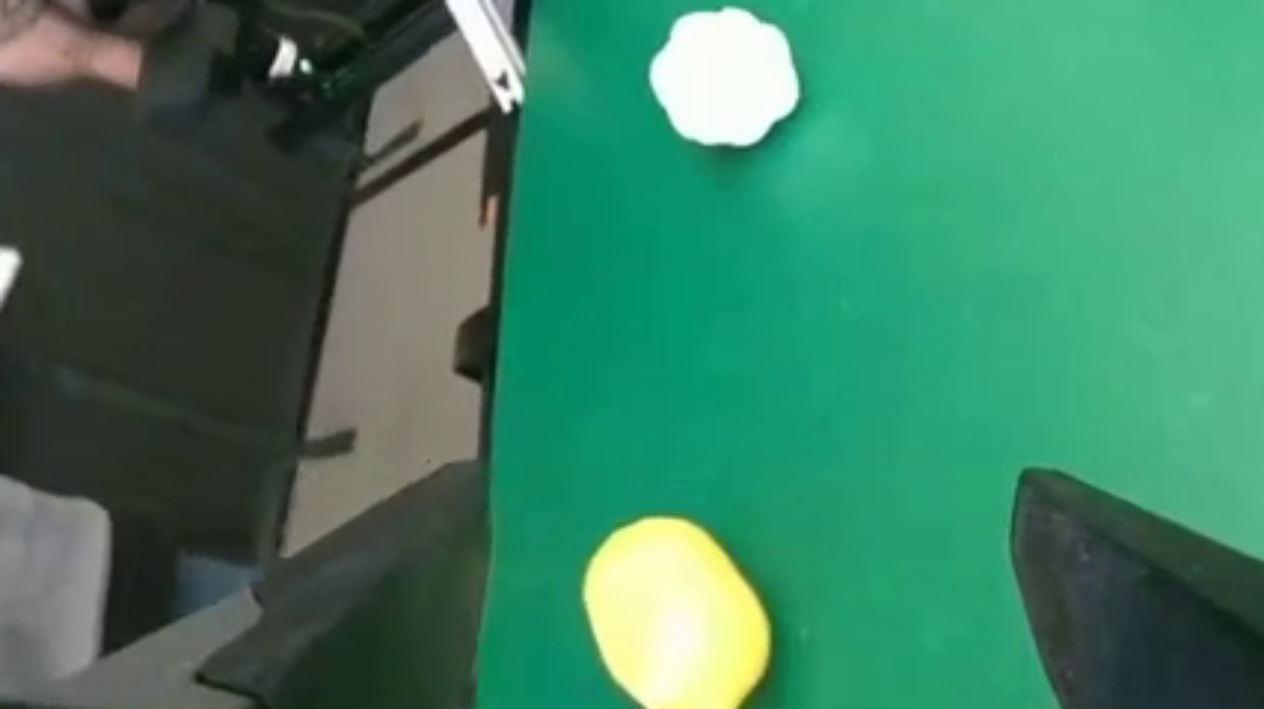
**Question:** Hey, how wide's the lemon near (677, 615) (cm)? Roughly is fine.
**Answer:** I'd put it at 7 centimeters.

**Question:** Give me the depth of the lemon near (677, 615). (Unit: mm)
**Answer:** Maybe 297 millimeters.

